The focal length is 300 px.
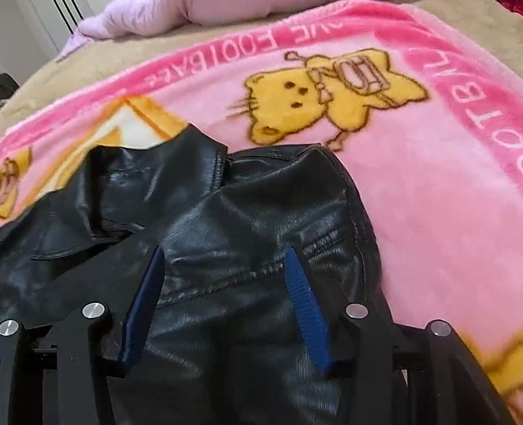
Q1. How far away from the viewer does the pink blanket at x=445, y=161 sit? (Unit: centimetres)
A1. 21.8 cm

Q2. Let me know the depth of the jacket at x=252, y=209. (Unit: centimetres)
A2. 18.3 cm

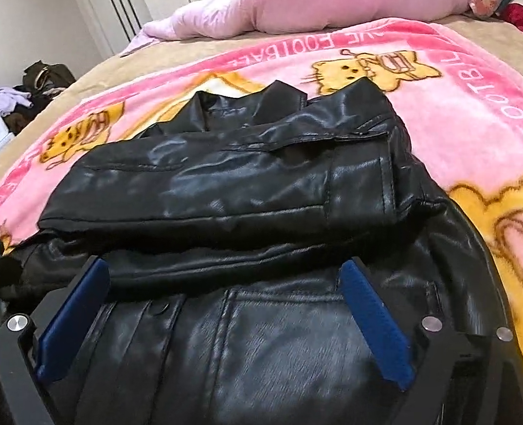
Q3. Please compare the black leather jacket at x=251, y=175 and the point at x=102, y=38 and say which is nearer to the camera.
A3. The black leather jacket at x=251, y=175

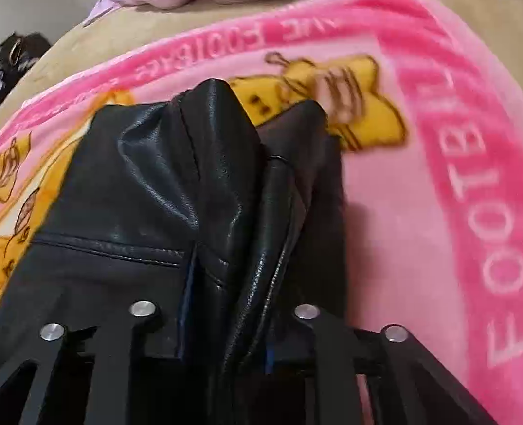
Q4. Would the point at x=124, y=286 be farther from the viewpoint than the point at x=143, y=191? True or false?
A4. False

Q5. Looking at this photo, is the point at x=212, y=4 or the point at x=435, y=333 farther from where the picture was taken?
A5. The point at x=212, y=4

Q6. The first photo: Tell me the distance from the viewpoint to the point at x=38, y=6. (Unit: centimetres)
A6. 193.8 cm

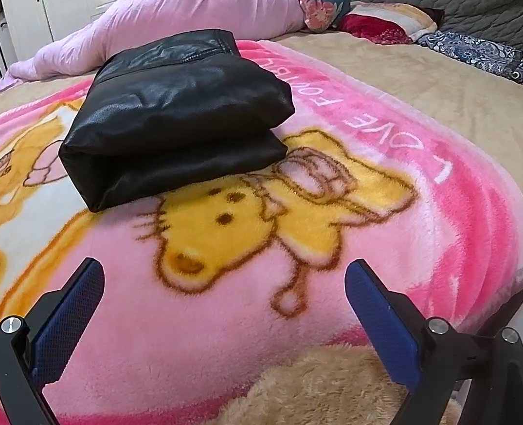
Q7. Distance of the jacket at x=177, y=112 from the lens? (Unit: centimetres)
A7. 23.0 cm

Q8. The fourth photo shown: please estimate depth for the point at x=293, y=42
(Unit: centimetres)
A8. 83.4 cm

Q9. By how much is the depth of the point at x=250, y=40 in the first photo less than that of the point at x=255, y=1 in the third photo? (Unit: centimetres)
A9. 11.8 cm

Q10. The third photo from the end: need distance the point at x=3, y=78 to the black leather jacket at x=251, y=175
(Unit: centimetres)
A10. 258.8 cm

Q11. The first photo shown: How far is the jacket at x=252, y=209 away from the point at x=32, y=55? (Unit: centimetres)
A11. 357.3 cm

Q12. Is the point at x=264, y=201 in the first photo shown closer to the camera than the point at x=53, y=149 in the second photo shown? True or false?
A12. True

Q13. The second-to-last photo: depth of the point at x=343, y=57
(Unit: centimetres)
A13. 31.3 cm

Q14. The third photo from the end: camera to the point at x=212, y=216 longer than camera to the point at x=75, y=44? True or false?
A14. False

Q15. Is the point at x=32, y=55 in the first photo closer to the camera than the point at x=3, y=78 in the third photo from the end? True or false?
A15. False

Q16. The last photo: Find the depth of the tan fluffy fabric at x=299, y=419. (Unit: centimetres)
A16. 11.5 cm

